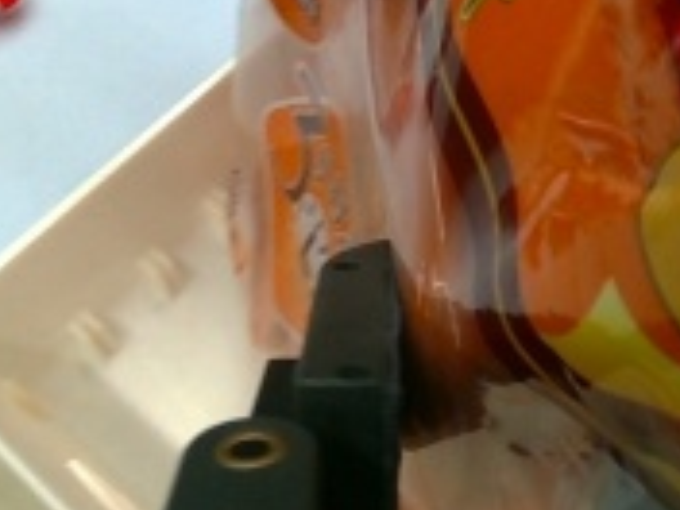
depth of point column 620, row 67
Answer in mm. Roughly is fine. Leave out the unit.
Answer: 54
What's the z-distance of point column 202, row 141 from the camera? Answer in mm. Roughly is fine. Leave out the unit.
Answer: 228
In three-dimensional space, how far apart are point column 620, row 67 and point column 585, row 183? Answer in mm. Roughly is fine. Leave out the unit.
Answer: 8
Can you tell how far point column 314, row 144 is from the camera? Answer in mm. Roughly is fine. Leave out the unit.
Answer: 161
